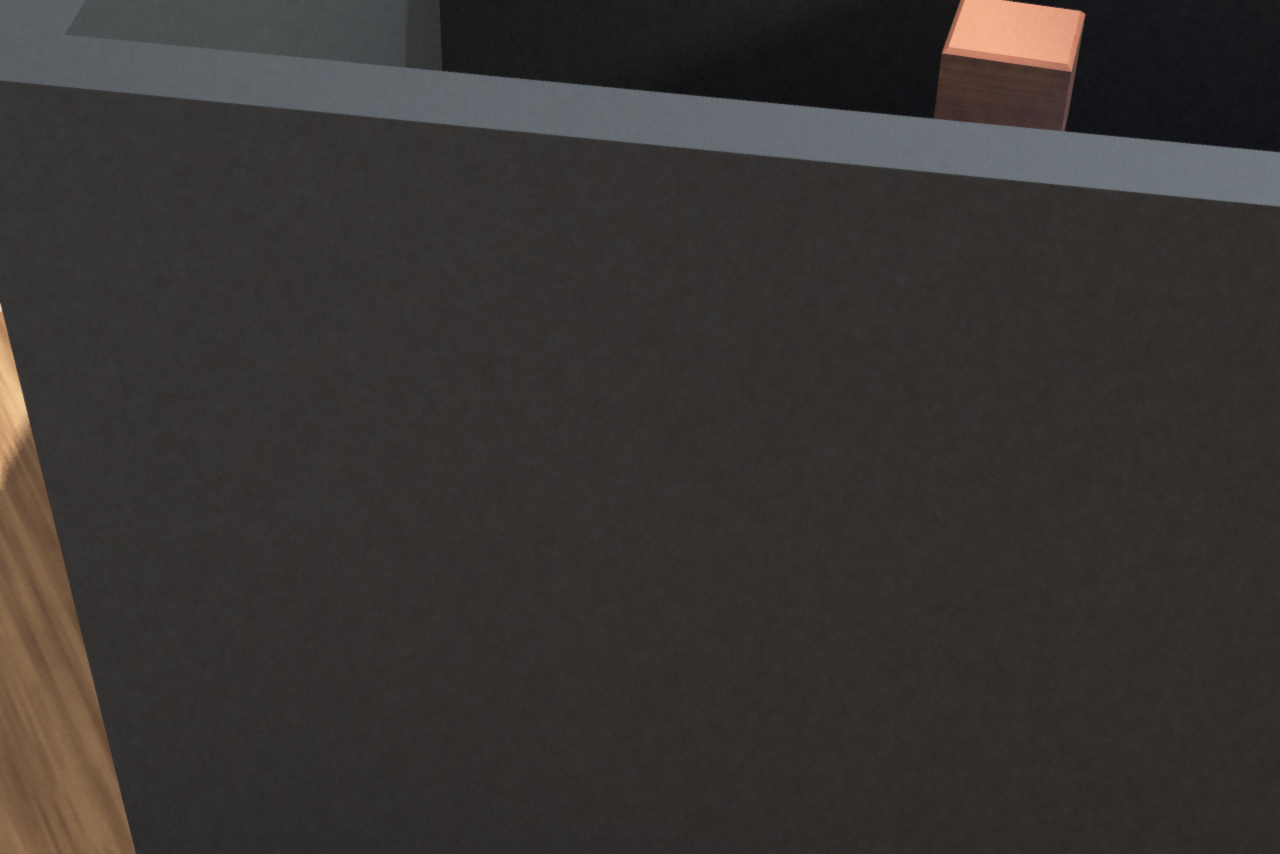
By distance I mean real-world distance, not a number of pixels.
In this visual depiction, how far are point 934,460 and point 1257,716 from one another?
0.282 feet

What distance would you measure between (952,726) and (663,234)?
0.406 feet

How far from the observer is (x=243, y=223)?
301 mm

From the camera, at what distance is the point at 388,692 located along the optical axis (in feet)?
1.236

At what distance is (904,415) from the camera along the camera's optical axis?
0.312m

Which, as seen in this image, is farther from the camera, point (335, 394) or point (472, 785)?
point (472, 785)

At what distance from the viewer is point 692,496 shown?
0.330 meters

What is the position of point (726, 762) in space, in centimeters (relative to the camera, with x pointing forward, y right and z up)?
(37.9, 1.7, -6.6)

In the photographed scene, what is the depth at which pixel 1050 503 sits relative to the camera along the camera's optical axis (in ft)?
1.055

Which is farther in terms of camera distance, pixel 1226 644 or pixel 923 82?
pixel 923 82

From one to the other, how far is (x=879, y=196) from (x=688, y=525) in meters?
0.077

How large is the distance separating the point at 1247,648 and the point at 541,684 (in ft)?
0.424

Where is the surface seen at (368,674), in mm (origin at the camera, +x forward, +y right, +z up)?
(374, -52, -48)

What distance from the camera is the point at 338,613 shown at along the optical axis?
362 millimetres

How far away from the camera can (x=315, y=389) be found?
0.324 metres

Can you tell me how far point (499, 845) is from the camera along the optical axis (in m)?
0.408
